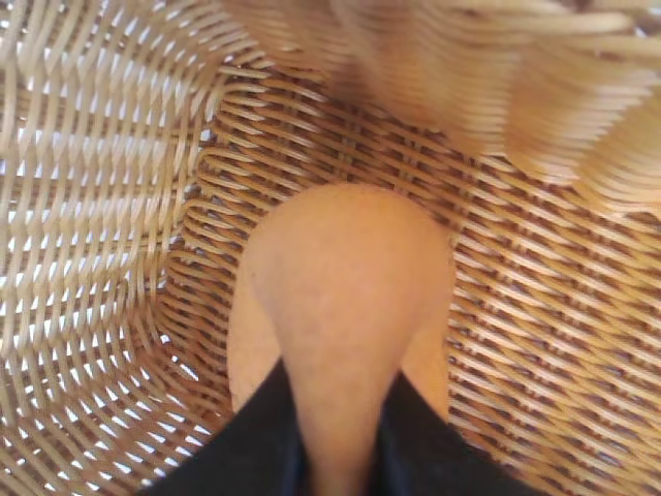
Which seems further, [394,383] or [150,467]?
[150,467]

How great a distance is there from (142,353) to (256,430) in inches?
5.92

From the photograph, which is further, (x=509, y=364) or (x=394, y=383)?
(x=509, y=364)

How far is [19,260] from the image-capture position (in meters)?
0.166

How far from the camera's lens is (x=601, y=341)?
16.7cm

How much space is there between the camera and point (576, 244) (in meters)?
0.165

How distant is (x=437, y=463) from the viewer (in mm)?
72

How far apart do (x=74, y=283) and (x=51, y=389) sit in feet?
0.123

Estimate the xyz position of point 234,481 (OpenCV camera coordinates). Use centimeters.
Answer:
(-1.4, 2.9, 6.6)

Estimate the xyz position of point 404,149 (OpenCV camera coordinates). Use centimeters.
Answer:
(2.0, -3.1, 17.7)

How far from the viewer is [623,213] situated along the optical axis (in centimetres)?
16.0

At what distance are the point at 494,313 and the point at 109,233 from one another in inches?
5.38

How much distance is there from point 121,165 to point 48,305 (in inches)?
2.13

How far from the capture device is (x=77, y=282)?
0.618 feet

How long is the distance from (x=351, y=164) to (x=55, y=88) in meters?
0.094

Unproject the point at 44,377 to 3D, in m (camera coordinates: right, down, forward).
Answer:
(-0.105, 0.047, 0.186)

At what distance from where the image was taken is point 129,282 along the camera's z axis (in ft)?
0.673

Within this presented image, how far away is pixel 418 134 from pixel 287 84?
5.0 centimetres

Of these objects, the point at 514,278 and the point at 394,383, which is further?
the point at 514,278

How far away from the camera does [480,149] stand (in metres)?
0.164

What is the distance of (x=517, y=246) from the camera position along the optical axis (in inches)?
6.68
